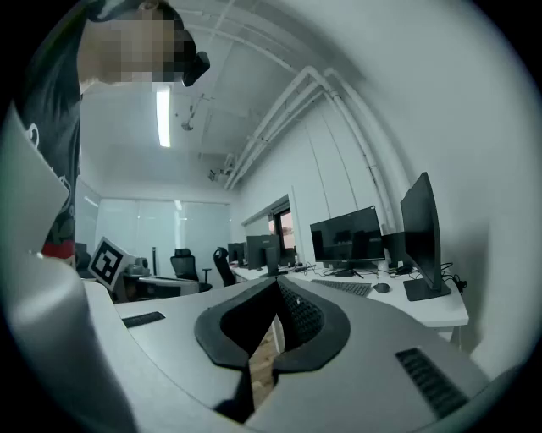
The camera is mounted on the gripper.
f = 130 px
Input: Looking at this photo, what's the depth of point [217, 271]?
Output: It's roughly 2.923 m from the lens.
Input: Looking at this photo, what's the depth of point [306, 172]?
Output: It's roughly 1.581 m from the lens.
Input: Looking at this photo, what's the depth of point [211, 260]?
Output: It's roughly 2.930 m from the lens.
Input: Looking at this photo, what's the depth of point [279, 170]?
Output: It's roughly 2.062 m from the lens.
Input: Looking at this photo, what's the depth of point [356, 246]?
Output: It's roughly 0.825 m from the lens.
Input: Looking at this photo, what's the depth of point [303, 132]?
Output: It's roughly 1.615 m from the lens.
